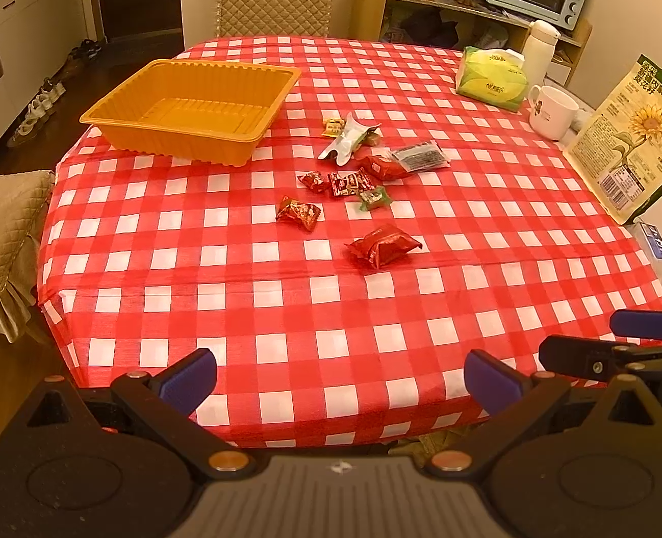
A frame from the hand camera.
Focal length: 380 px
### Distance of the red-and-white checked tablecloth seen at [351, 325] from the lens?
about 14 inches

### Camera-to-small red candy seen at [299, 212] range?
about 16 inches

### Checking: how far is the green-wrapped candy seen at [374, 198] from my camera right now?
about 17 inches

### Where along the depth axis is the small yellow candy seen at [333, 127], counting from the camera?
about 21 inches

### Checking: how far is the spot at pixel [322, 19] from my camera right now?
about 47 inches

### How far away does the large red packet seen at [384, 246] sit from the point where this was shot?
about 15 inches

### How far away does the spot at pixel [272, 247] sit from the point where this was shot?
about 16 inches

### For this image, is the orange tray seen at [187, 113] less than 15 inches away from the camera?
no

